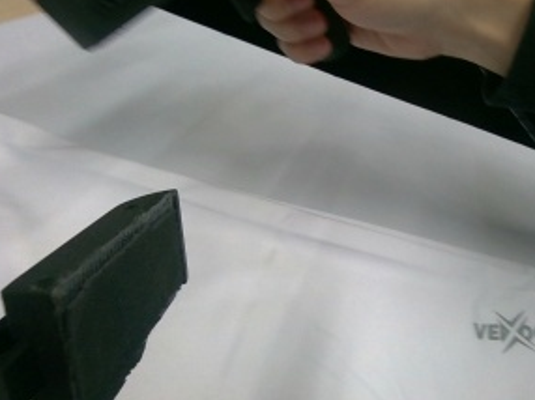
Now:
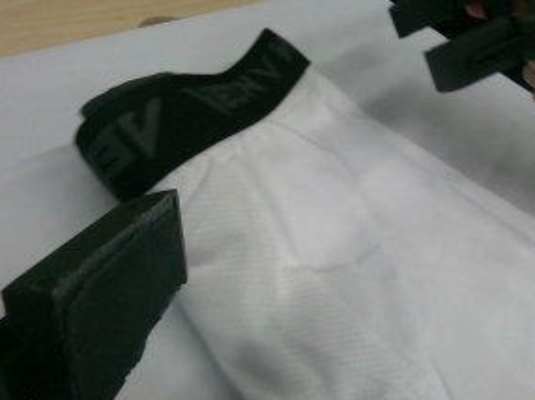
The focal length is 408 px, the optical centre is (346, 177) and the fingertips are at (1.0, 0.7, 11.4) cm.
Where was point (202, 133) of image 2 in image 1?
out of view
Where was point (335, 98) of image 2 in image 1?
[16, 133]
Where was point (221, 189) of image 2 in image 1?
out of view
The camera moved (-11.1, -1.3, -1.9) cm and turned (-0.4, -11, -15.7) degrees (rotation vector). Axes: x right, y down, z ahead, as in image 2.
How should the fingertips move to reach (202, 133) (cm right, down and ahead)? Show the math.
In image 1: out of view, so can't triangulate
Depth by eye ≈ 17.2 cm
Right of the camera = (x − centre x) × depth ÷ focal length = (202 − 346) × 17.2 ÷ 408 = -6.1 cm
Down from the camera = (y − centre y) × depth ÷ focal length = (133 − 177) × 17.2 ÷ 408 = -1.9 cm
Offset = (right, down, depth) − fingertips = (-6.1, -1.9, 17.2) − (1.0, 0.7, 11.4) = (-7.1, -2.6, 5.8) cm
Would the fingertips close on that exact spot? no
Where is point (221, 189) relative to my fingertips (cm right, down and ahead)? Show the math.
In image 1: out of view, so can't triangulate
Depth by eye ≈ 16.8 cm
Right of the camera = (x − centre x) × depth ÷ focal length = (221 − 346) × 16.8 ÷ 408 = -5.1 cm
Down from the camera = (y − centre y) × depth ÷ focal length = (189 − 177) × 16.8 ÷ 408 = 0.5 cm
Offset = (right, down, depth) − fingertips = (-5.1, 0.5, 16.8) − (1.0, 0.7, 11.4) = (-6.1, -0.2, 5.4) cm
Would the fingertips close on that exact spot? no
